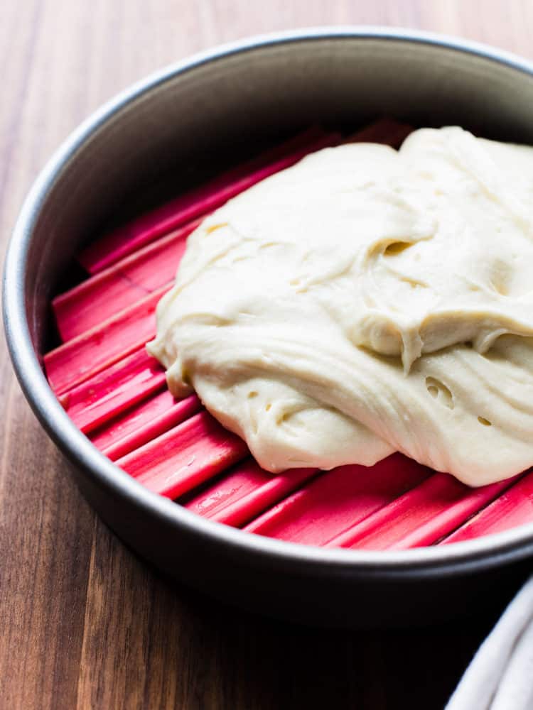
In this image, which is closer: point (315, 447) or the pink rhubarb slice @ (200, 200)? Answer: point (315, 447)
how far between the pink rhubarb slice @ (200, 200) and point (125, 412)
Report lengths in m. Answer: 0.096 meters
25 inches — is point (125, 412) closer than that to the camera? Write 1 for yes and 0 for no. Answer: 1
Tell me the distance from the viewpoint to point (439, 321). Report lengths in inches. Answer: 13.7 inches
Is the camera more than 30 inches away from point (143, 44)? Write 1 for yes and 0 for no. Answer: 0
